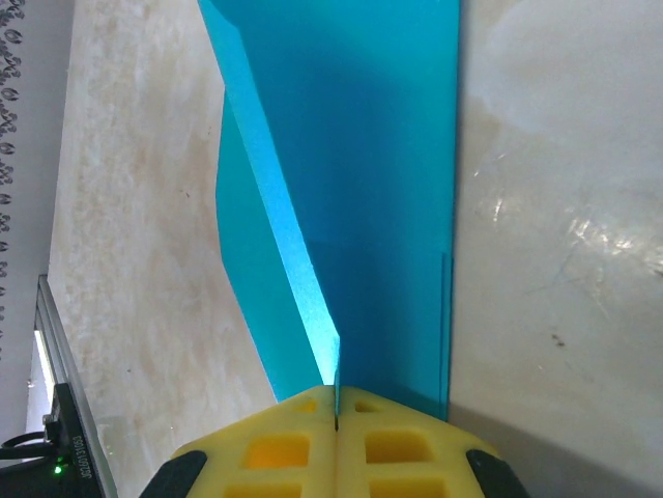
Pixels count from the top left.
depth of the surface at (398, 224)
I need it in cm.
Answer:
8.3 centimetres
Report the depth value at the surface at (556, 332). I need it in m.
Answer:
0.067 metres
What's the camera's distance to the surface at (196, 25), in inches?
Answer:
7.1 inches
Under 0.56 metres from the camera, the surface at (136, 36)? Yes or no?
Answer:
yes
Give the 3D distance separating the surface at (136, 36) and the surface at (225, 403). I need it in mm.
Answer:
224 millimetres
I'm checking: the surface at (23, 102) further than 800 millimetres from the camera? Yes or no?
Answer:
no
